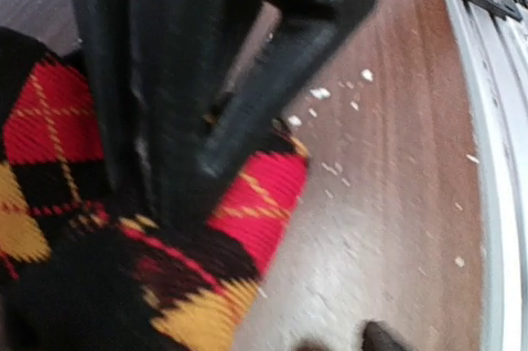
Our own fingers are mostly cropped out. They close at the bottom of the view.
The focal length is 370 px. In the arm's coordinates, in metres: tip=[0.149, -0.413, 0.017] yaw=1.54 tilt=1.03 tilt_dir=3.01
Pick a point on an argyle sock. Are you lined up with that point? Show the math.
Argyle sock: at (133, 303)
Going straight down, the gripper lands at: (233, 343)
Gap right in the image: about -0.024 m
Gap up in the image: about 0.004 m
Image right, in the arm's axes = (cos(yaw), sin(yaw)) = (cos(1.54), sin(1.54)) = (0.031, 1.000)
Image up, in the arm's axes = (-sin(yaw), cos(yaw)) = (-1.000, 0.031)
Move = gap right * image right + gap up * image up = -0.024 * (0.031, 1.000) + 0.004 * (-1.000, 0.031) = (-0.005, -0.024) m
Target = tip + move = (0.149, -0.413) + (-0.005, -0.024) = (0.144, -0.437) m
Length of the move = sqrt((-0.005)^2 + (-0.024)^2) = 0.025 m
Lined up (within 0.02 m)? 0.025 >= 0.02, so no
